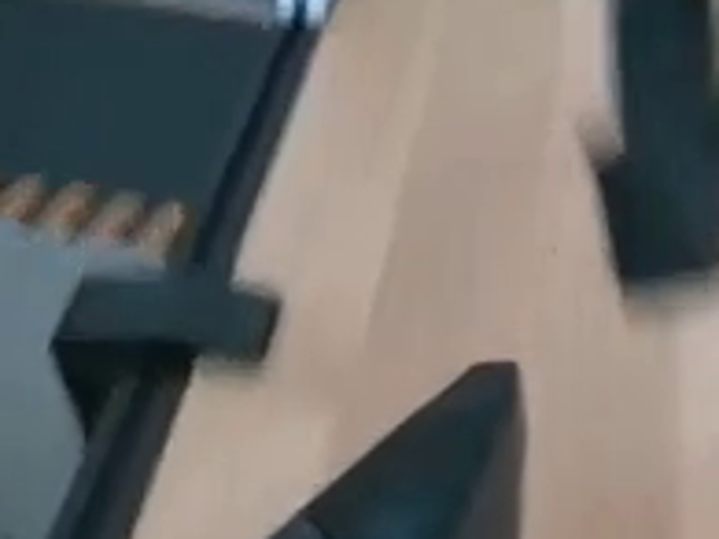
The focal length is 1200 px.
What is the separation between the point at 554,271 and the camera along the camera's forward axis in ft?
1.233

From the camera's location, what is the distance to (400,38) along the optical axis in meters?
0.458

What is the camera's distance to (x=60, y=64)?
168.3 centimetres

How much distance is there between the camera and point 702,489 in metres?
0.320

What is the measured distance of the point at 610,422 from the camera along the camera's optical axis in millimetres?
336

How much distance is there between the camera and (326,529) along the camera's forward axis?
0.242 feet

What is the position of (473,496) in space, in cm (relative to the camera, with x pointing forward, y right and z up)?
(7.8, 0.8, -1.5)

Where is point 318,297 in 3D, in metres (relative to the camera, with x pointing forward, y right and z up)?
(0.370, -0.011, -0.008)

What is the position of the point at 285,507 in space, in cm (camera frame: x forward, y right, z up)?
(32.1, -1.7, -6.1)

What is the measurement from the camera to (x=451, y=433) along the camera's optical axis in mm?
89

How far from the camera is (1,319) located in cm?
138.4

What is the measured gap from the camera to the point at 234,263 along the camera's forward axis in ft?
1.244

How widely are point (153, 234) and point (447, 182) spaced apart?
109.3 cm

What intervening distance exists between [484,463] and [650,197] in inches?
3.13
